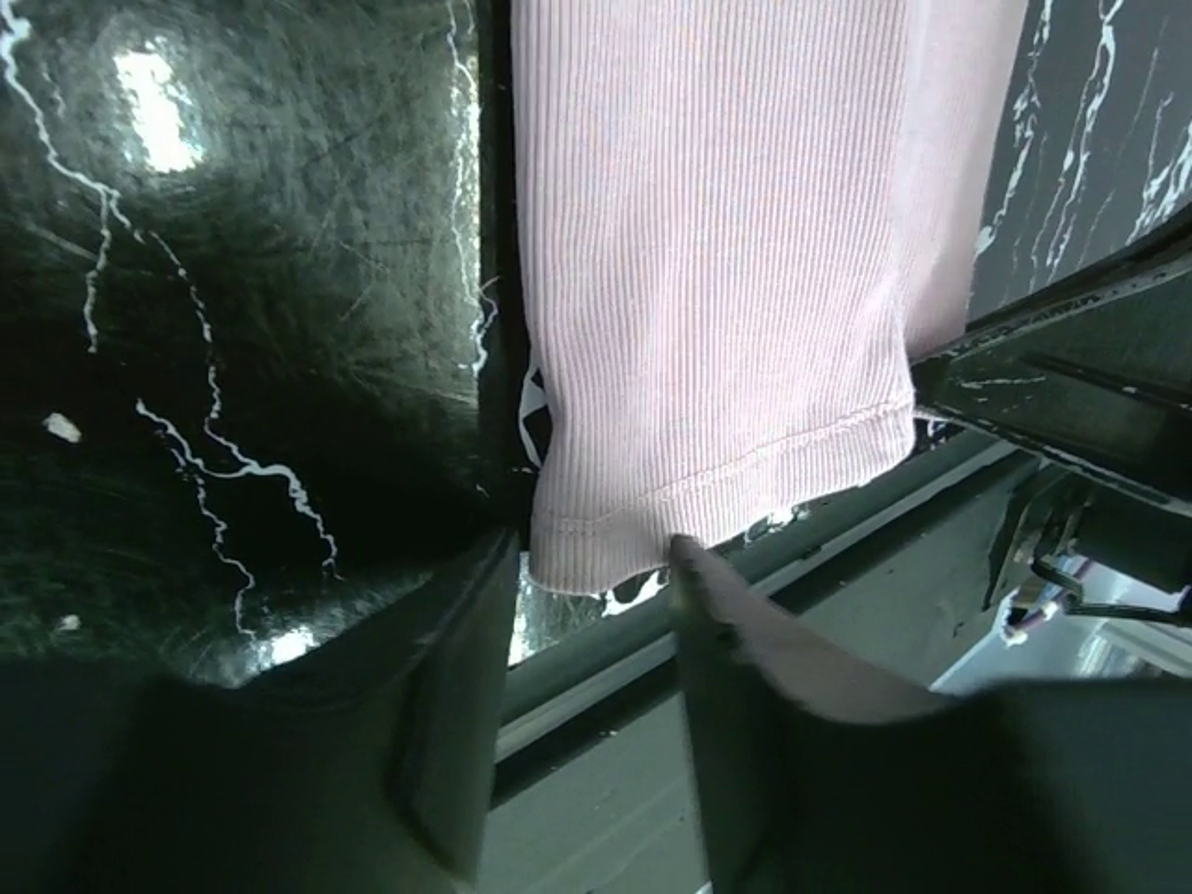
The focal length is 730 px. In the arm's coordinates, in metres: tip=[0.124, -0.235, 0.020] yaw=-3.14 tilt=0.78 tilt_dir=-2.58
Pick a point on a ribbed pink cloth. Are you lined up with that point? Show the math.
Ribbed pink cloth: pixel (751, 176)
Spot straight below the gripper: (585, 545)
Error right in the picture ~ 0.044 m
Error up in the picture ~ 0.069 m
Picture right, in the arm's axes = (cos(yaw), sin(yaw)) = (cos(-3.14), sin(-3.14)) = (-1.000, -0.002)
Picture up, in the arm's axes = (-sin(yaw), cos(yaw)) = (0.002, -1.000)
Move = error right * picture right + error up * picture up = 0.044 * (-1.000, -0.002) + 0.069 * (0.002, -1.000) = (-0.044, -0.069) m
New position = tip + move = (0.124, -0.235) + (-0.044, -0.069) = (0.080, -0.304) m
Length of the move = sqrt((-0.044)**2 + (-0.069)**2) = 0.082 m
Lined up (within 0.02 m)? 0.082 >= 0.02, so no
